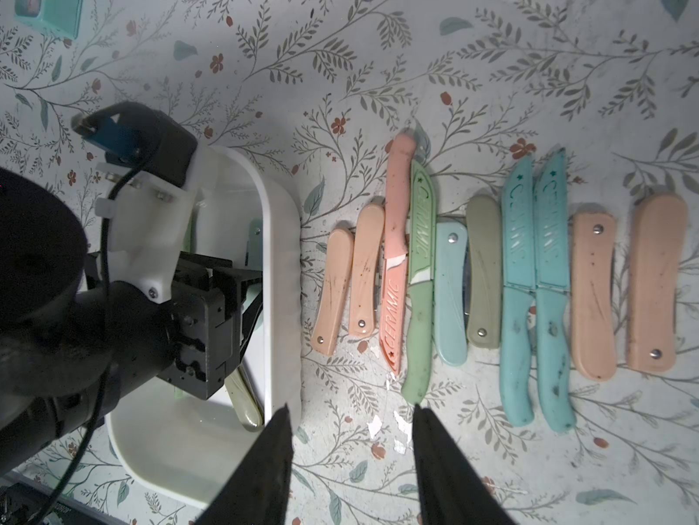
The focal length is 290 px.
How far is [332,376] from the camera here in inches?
9.97

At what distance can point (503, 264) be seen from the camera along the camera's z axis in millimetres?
199

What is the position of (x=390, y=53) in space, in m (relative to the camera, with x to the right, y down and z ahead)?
(0.032, -0.152, 0.226)

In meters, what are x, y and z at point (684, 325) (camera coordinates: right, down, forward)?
(0.203, 0.035, 0.173)

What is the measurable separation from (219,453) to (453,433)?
187 millimetres

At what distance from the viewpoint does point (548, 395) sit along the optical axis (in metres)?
0.190

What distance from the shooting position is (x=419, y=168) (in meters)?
0.217

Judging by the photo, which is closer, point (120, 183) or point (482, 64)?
point (120, 183)

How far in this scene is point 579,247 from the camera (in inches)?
7.15

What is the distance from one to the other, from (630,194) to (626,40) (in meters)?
0.089

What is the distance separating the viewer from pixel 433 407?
22.6cm

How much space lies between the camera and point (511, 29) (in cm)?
19.7

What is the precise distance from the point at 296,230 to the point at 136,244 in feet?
0.358

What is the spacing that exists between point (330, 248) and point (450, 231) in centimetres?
9.3

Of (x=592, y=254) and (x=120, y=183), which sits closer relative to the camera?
(x=120, y=183)

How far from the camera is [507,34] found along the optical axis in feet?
0.650

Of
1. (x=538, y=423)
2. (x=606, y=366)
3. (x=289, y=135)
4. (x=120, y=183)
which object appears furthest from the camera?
(x=289, y=135)

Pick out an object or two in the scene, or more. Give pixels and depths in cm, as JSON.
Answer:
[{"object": "light green sheath", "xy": [421, 227], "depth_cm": 21.8}, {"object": "salmon sheath", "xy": [392, 317], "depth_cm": 22.8}]
